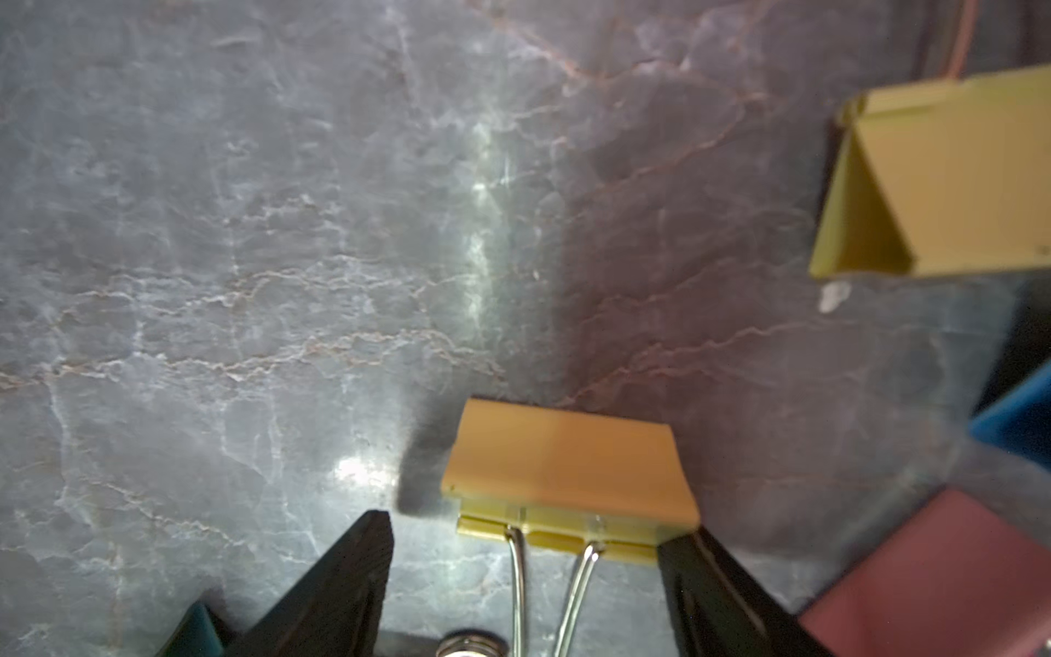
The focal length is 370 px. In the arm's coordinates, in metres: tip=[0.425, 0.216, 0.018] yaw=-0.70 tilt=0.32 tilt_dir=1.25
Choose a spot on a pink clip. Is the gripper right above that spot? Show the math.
Pink clip: at (939, 580)
Where the gripper would land: (521, 533)
Error right in the picture ≈ 0.095 m
Error up in the picture ≈ -0.001 m
Picture right, in the arm's axes = (cos(yaw), sin(yaw)) = (cos(-0.70), sin(-0.70)) = (0.765, -0.644)
Picture up, in the arm's axes = (-sin(yaw), cos(yaw)) = (0.644, 0.765)
Move = error right × picture right + error up × picture up = 0.095 × (0.765, -0.644) + (-0.001) × (0.644, 0.765) = (0.072, -0.062) m
Goal = tip + move = (0.425, 0.216) + (0.072, -0.062) = (0.497, 0.154) m
Length of the move = √(0.072² + (-0.062)²) = 0.095 m
Lined up (within 0.02 m)? 0.095 ≥ 0.02, so no
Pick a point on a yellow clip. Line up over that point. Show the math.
Yellow clip: at (569, 461)
Where the gripper would land: (521, 533)
Error right in the picture ≈ 0.011 m
Error up in the picture ≈ 0.025 m
Picture right, in the arm's axes = (cos(yaw), sin(yaw)) = (cos(-0.70), sin(-0.70)) = (0.765, -0.644)
Picture up, in the arm's axes = (-sin(yaw), cos(yaw)) = (0.644, 0.765)
Move = error right × picture right + error up × picture up = 0.011 × (0.765, -0.644) + 0.025 × (0.644, 0.765) = (0.025, 0.012) m
Goal = tip + move = (0.425, 0.216) + (0.025, 0.012) = (0.450, 0.228) m
Length of the move = √(0.025² + 0.012²) = 0.028 m
Lined up to begin with (within 0.02 m)? 0.028 ≥ 0.02, so no
